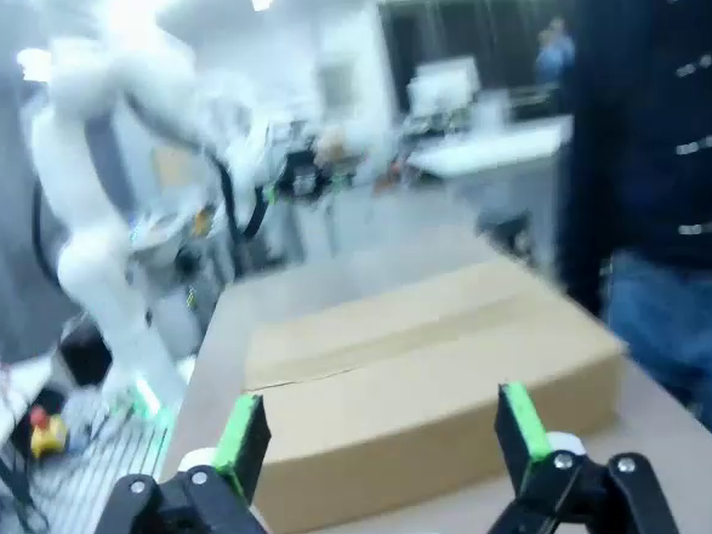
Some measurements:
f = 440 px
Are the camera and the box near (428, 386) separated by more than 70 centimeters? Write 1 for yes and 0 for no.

0

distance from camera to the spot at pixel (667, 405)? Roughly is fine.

36 centimeters.

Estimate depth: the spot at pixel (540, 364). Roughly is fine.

35 centimeters.

